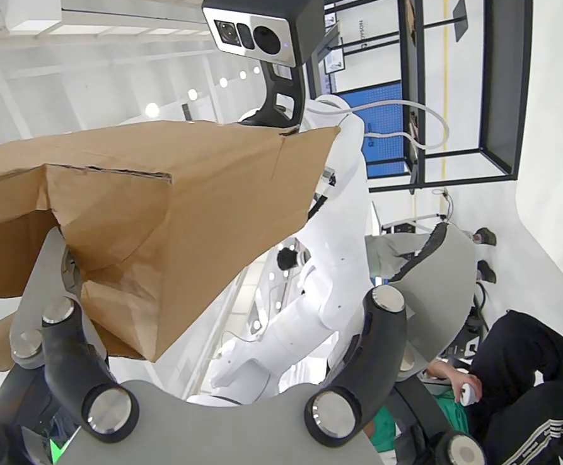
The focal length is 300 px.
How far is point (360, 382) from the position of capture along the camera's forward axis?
71 millimetres

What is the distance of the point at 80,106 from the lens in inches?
128.21

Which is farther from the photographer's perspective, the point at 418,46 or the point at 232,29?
the point at 418,46

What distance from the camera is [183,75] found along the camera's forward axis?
180.64 inches

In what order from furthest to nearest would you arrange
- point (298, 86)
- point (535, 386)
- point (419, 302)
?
1. point (535, 386)
2. point (298, 86)
3. point (419, 302)

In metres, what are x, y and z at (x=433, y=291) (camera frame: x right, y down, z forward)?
(0.041, 0.016, 0.091)

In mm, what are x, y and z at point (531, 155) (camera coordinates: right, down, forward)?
(374, -114, 486)

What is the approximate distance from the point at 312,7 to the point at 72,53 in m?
4.41

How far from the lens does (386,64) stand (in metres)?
2.99

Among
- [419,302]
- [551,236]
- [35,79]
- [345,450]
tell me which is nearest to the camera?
[345,450]

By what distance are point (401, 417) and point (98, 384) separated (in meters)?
0.08

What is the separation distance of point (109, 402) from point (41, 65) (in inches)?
169.49

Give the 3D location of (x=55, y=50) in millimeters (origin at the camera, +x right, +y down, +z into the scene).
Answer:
(-2631, -2105, 2954)

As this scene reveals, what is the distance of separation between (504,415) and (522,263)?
3.783ft

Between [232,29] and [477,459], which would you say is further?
[232,29]

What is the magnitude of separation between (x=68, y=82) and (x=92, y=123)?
0.53 m

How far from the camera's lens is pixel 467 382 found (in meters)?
1.05

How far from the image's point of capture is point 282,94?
219 millimetres

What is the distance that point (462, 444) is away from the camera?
76mm

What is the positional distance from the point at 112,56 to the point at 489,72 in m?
4.22

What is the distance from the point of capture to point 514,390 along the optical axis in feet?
3.40

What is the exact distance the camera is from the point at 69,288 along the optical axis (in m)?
0.10

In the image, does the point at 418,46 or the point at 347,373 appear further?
the point at 418,46
